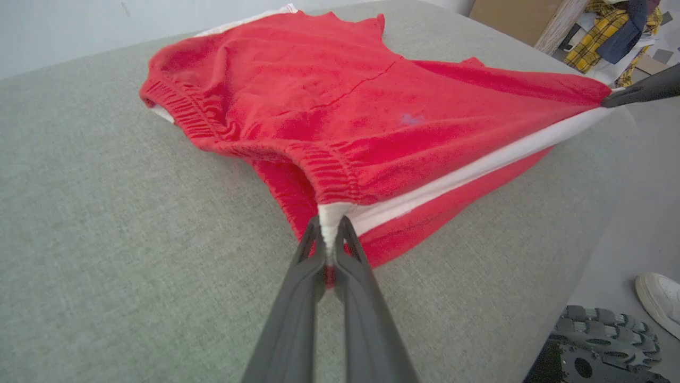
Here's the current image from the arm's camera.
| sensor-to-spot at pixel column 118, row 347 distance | 11.5 centimeters. |
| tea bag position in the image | Tea bag not found. |
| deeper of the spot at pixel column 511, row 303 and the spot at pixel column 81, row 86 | The spot at pixel column 81, row 86. |
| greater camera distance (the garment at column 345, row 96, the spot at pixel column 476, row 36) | The spot at pixel column 476, row 36. |
